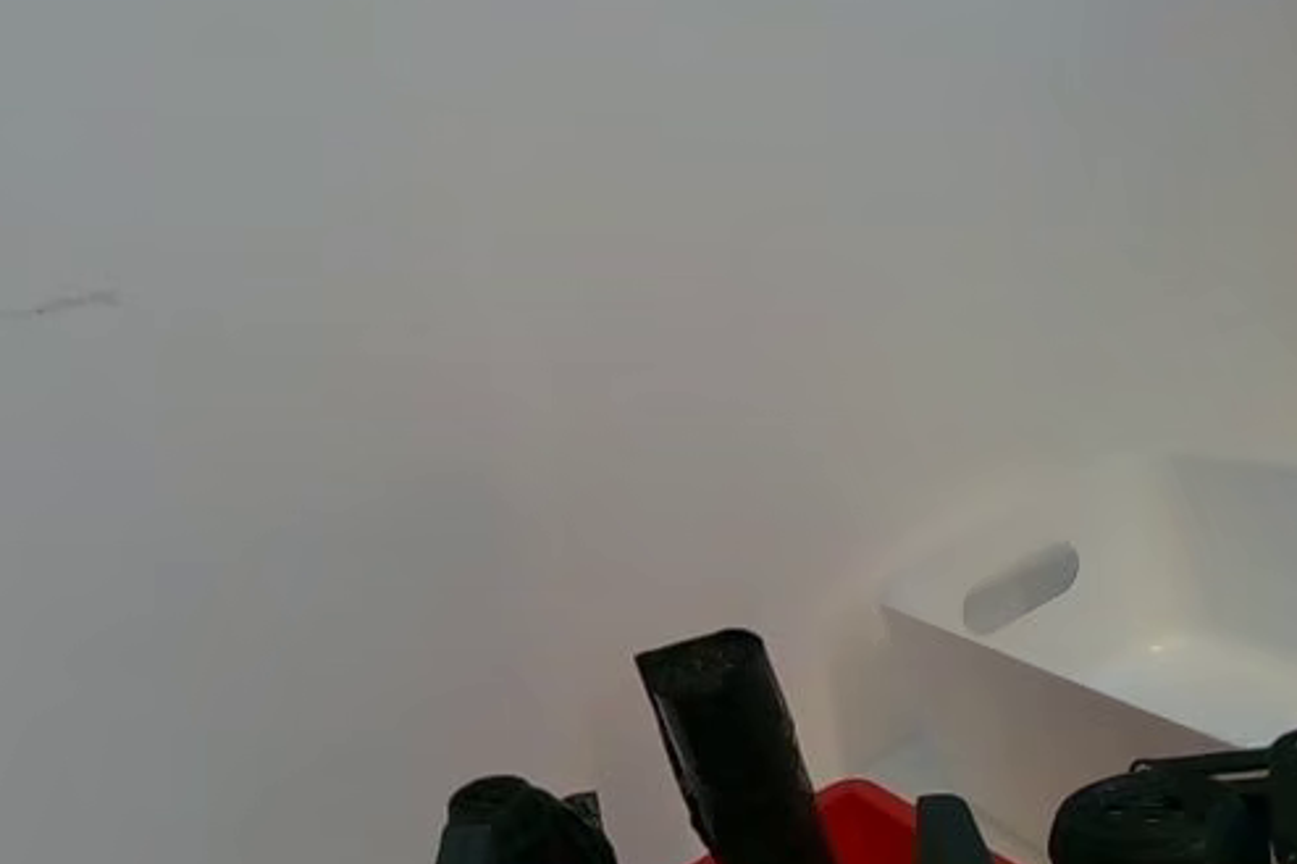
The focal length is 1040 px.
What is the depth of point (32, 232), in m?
0.363
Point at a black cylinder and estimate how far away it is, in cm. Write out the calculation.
Pixel: (715, 689)
Edges: (713, 854), (817, 819)
Size in the image = √((817 − 713)² + (854 − 819)²) = 110 px
Physical size ≈ 4.1 cm
Distance = focal length × physical size / size in the image = 1040 × 4.1 / 110 = 38.8 cm
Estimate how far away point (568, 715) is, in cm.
48.1
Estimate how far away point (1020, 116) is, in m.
0.557
